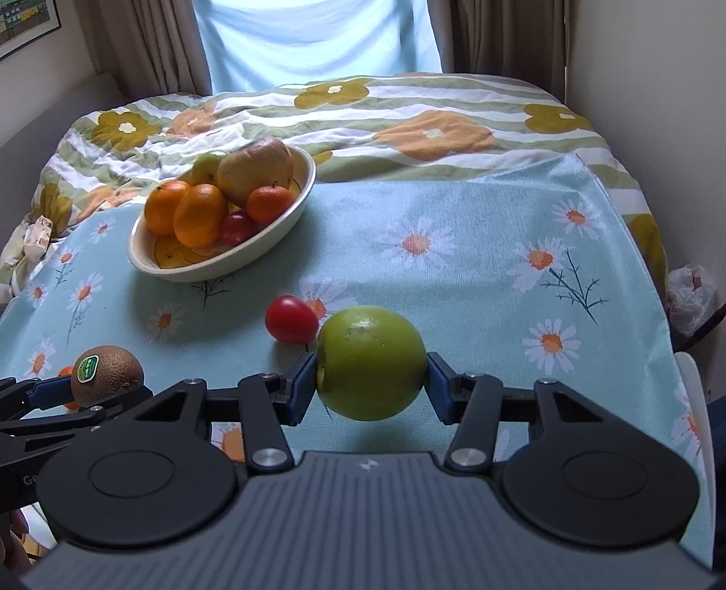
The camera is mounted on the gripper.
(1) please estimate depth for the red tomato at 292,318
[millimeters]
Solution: 206 mm
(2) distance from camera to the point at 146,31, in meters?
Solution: 1.017 m
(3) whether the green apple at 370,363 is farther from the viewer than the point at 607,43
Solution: No
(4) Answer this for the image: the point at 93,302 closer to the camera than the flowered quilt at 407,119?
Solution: Yes
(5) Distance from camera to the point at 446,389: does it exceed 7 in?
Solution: No
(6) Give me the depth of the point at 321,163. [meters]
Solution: 0.681 m
